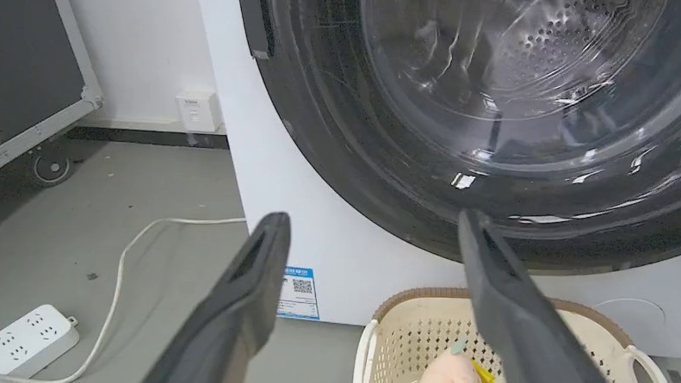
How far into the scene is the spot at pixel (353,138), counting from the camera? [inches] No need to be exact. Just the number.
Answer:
16
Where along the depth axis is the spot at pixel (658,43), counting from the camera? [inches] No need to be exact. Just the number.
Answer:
14
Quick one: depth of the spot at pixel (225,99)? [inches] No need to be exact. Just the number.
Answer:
18
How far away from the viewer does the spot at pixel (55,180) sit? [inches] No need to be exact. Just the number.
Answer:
42
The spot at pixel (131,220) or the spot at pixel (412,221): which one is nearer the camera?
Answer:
spot at pixel (412,221)
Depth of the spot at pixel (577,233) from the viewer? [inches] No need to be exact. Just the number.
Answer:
15
